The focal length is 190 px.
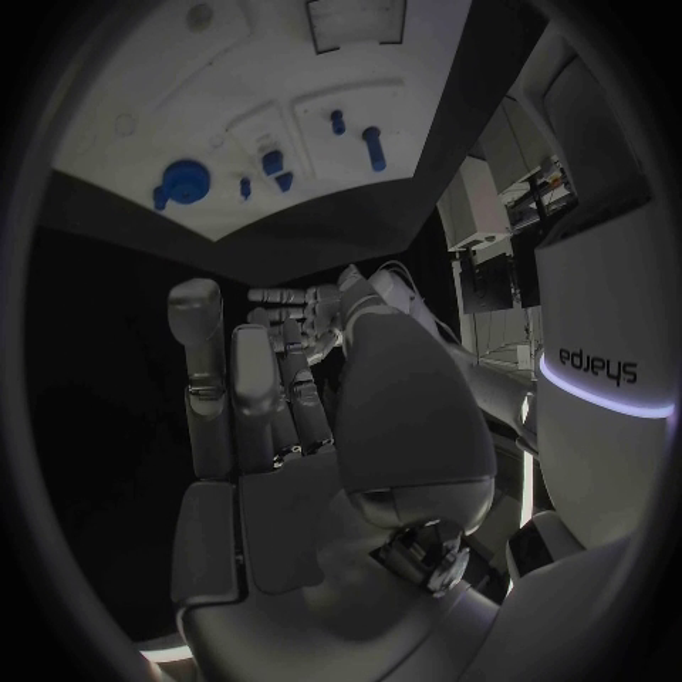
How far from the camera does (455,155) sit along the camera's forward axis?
217mm

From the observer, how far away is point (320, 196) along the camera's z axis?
294mm

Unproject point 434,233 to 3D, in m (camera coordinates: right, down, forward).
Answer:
(0.746, -0.654, 1.269)

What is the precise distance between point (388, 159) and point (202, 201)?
27.5 centimetres

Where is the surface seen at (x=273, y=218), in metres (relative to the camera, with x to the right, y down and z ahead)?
(-0.118, -0.183, 0.319)

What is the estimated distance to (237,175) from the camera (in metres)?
0.19

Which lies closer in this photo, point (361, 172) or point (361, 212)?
point (361, 172)

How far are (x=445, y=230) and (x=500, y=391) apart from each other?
134.4 centimetres

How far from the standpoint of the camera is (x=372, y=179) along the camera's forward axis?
27.0 cm

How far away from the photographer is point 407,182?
0.29 m

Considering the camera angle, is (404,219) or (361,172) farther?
(404,219)

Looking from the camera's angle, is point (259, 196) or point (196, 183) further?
point (259, 196)

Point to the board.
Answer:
[284,85]

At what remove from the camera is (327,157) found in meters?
0.20

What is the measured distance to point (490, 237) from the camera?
1.15 meters

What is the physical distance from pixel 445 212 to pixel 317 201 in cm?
142.7

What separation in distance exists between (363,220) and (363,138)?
0.771 feet

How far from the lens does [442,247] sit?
1271 millimetres
